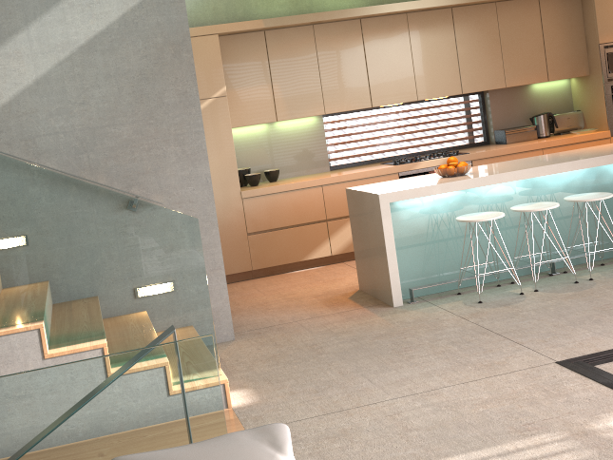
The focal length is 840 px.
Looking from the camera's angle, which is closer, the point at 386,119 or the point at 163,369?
the point at 163,369

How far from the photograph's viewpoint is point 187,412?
9.15 ft

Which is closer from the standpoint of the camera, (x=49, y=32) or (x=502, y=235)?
(x=49, y=32)

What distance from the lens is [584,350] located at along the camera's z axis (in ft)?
17.0

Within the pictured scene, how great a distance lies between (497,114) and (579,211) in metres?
2.72

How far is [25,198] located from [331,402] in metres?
2.06

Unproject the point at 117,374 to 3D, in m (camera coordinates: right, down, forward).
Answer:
(-0.61, 0.46, 2.71)

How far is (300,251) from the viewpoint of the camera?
8591mm

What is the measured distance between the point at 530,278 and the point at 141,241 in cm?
359

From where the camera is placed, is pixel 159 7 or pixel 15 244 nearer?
pixel 15 244

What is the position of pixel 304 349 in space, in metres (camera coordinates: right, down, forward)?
(-0.02, 0.82, 5.92)

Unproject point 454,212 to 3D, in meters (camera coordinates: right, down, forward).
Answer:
(1.21, -0.15, 6.96)

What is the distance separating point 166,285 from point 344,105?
442 cm

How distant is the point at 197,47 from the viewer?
26.5 feet

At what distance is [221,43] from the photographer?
836 cm

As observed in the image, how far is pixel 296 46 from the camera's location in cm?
858

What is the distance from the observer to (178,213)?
4.83 metres

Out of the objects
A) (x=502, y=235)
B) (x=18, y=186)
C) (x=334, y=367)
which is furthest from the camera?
(x=502, y=235)

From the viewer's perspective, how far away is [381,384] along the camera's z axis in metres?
5.03

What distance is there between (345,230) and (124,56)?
350 cm

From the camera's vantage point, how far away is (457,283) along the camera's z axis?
7028 mm

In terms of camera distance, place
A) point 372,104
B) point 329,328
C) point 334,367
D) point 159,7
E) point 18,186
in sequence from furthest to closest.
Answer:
point 372,104
point 329,328
point 159,7
point 334,367
point 18,186

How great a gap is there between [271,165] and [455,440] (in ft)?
17.4
